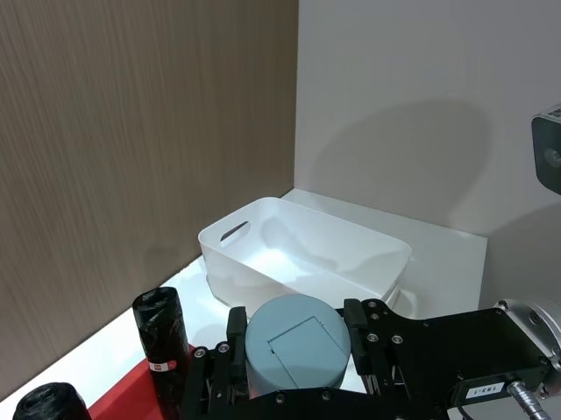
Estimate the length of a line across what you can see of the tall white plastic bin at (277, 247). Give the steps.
True size ≈ 31.6 cm
Edge pixels: (205, 260), (408, 245)
Apparent size = √((408 - 205)² + (260 - 245)²) = 204 px
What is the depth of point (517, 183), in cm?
68.2
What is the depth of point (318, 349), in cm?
16.3
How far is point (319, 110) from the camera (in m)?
0.852
